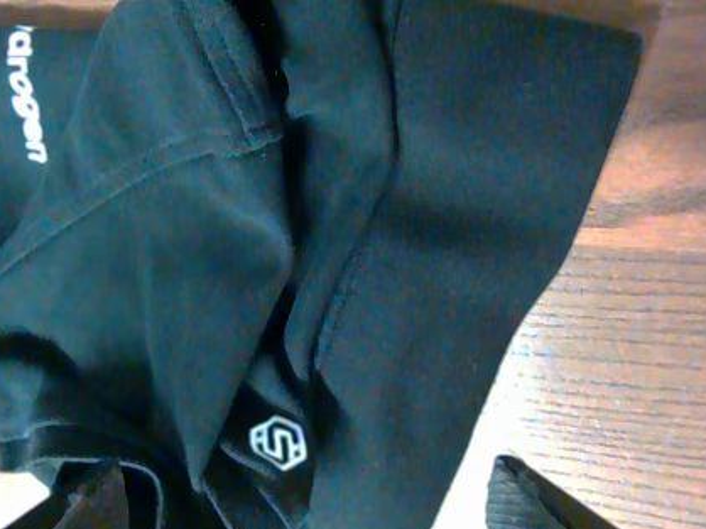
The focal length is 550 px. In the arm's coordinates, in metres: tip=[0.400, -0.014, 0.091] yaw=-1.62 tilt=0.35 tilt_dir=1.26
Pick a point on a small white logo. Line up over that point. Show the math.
Small white logo: pixel (279, 445)
Spot straight below the gripper: (395, 325)
Gap right in the image ~ -0.031 m
Gap up in the image ~ -0.037 m
Image right, in the arm's axes = (cos(yaw), sin(yaw)) = (cos(-1.62), sin(-1.62)) = (-0.049, -0.999)
Image up, in the arm's axes = (-sin(yaw), cos(yaw)) = (0.999, -0.049)
Move = gap right * image right + gap up * image up = -0.031 * (-0.049, -0.999) + (-0.037) * (0.999, -0.049) = (-0.035, 0.033) m
New position = tip + move = (0.400, -0.014) + (-0.035, 0.033) = (0.365, 0.019) m
Length of the move = sqrt((-0.035)**2 + 0.033**2) = 0.048 m
Lined up already (within 0.02 m)? 0.048 >= 0.02, so no
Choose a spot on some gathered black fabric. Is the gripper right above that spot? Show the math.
Gathered black fabric: pixel (169, 242)
Spot straight below the gripper: (395, 325)
Gap right in the image ~ -0.076 m
Gap up in the image ~ 0.022 m
Image right, in the arm's axes = (cos(yaw), sin(yaw)) = (cos(-1.62), sin(-1.62)) = (-0.049, -0.999)
Image up, in the arm's axes = (-sin(yaw), cos(yaw)) = (0.999, -0.049)
Move = gap right * image right + gap up * image up = -0.076 * (-0.049, -0.999) + 0.022 * (0.999, -0.049) = (0.026, 0.075) m
New position = tip + move = (0.400, -0.014) + (0.026, 0.075) = (0.426, 0.061) m
Length of the move = sqrt(0.026**2 + 0.075**2) = 0.079 m
Lined up (within 0.02 m)? 0.079 >= 0.02, so no
